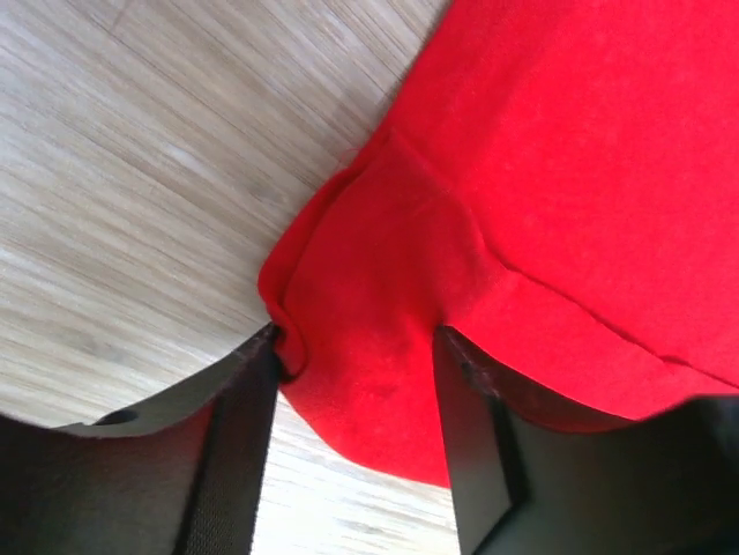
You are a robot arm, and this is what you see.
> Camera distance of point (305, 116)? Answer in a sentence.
Point (305, 116) appears at a camera distance of 125 mm.
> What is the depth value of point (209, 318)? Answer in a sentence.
Point (209, 318) has a depth from the camera of 143 mm.
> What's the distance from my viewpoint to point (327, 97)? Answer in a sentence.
Point (327, 97) sits 125 mm from the camera.
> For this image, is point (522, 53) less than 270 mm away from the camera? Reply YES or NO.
YES
